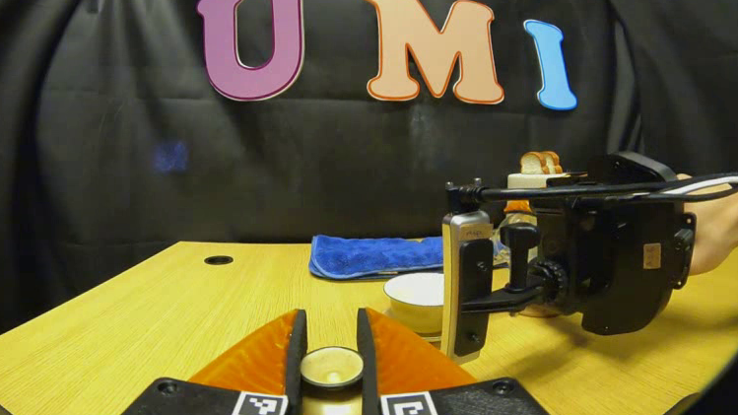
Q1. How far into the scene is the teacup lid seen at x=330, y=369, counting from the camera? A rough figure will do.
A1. 10 centimetres.

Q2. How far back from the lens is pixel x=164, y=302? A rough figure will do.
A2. 31 centimetres.

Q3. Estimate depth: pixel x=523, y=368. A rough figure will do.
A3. 21 centimetres.

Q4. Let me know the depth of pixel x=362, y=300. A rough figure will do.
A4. 39 centimetres.

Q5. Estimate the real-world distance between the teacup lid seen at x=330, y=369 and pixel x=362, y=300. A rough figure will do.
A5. 29 centimetres.

